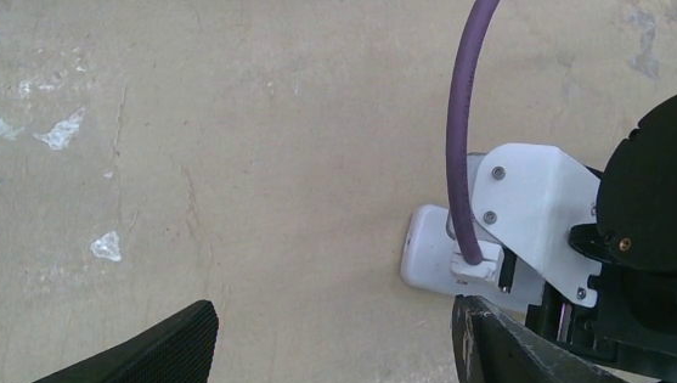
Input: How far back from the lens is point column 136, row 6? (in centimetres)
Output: around 32.8 centimetres
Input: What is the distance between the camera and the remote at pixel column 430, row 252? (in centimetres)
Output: around 33.3 centimetres
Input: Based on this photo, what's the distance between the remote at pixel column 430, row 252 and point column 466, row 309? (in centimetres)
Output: around 20.6 centimetres
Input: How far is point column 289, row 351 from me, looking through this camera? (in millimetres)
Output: around 322 millimetres
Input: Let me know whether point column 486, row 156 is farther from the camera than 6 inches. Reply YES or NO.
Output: YES
